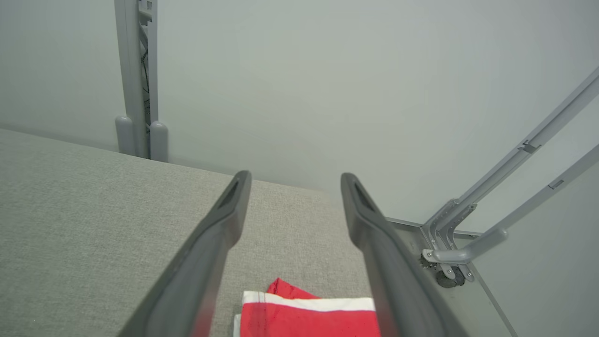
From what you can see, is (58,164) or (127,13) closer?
(58,164)

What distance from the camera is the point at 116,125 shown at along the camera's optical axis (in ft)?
1.766

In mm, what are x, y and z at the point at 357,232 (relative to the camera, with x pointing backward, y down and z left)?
(-81, 24, -21)

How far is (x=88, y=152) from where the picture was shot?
11.39 inches

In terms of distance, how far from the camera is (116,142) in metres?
0.573

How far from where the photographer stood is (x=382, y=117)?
60.7 cm

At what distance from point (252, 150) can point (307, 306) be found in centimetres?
47.9

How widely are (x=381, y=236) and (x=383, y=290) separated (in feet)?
0.054

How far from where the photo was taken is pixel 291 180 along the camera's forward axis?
0.712 m

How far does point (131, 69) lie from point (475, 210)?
3.870ft

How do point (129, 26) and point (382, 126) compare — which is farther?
point (382, 126)

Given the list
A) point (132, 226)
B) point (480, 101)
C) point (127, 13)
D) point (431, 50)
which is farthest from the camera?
point (480, 101)

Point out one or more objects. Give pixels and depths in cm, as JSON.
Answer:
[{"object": "grey post", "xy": [136, 74], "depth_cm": 48.3}, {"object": "garment", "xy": [309, 313], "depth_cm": 20.1}]

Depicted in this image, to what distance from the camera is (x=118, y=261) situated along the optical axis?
0.201 m

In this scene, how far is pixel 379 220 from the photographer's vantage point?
77 mm

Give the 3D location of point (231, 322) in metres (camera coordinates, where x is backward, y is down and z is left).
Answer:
(-0.198, 0.137, 0.058)

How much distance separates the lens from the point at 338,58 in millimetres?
501

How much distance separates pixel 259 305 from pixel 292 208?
157 millimetres
